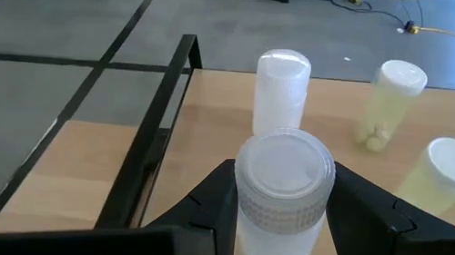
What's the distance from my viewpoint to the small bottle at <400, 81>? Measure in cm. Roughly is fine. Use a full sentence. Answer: Relative to the camera, the small bottle at <400, 81> sits at a depth of 17 cm.
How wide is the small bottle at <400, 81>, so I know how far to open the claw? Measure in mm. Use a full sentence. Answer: Edge to edge, the small bottle at <400, 81> spans 24 mm.
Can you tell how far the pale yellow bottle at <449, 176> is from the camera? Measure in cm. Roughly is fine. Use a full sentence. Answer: The range from the camera to the pale yellow bottle at <449, 176> is 13 cm.
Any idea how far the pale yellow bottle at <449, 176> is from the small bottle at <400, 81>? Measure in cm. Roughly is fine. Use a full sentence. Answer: A straight line from the pale yellow bottle at <449, 176> to the small bottle at <400, 81> would be 7 cm long.
